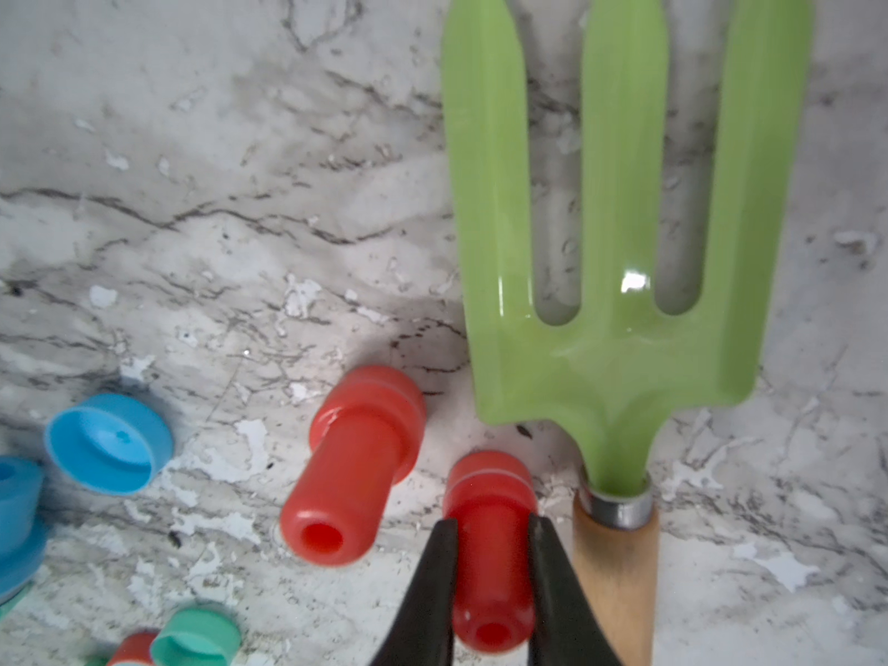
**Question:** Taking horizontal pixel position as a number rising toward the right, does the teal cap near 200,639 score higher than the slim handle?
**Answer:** no

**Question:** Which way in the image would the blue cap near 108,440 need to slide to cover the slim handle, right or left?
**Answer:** right

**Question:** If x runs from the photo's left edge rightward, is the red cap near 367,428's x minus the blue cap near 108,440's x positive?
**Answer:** yes

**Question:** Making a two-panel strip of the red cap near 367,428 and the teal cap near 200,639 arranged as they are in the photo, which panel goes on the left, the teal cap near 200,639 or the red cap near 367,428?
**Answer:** the teal cap

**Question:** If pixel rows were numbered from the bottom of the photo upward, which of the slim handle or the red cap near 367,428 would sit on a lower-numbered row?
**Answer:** the slim handle

